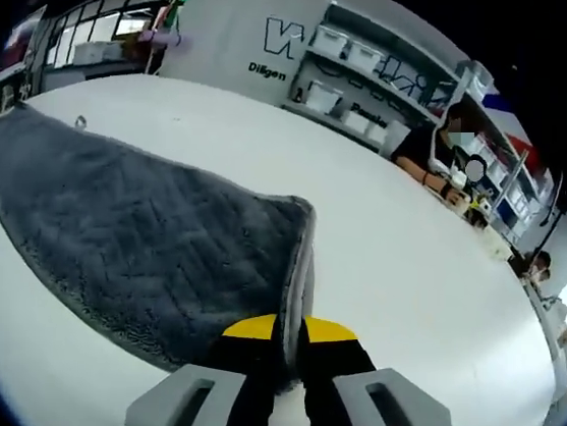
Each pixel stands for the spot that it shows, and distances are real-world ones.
Query: Can you estimate how far the spot at pixel [185, 288] is from the spot at pixel [392, 266]?
Result: The spot at pixel [392, 266] and the spot at pixel [185, 288] are 8.2 inches apart.
Query: Can you estimate how far the spot at pixel [370, 303] is from the spot at pixel [278, 289]?
Result: The spot at pixel [278, 289] and the spot at pixel [370, 303] are 3.4 inches apart.
Query: Can you estimate how far the spot at pixel [409, 83] is from the spot at pixel [296, 127]?
Result: The spot at pixel [296, 127] and the spot at pixel [409, 83] are 92.6 inches apart.
Query: Depth reading at the spot at pixel [278, 289]?
Result: The spot at pixel [278, 289] sits 5.1 inches from the camera.
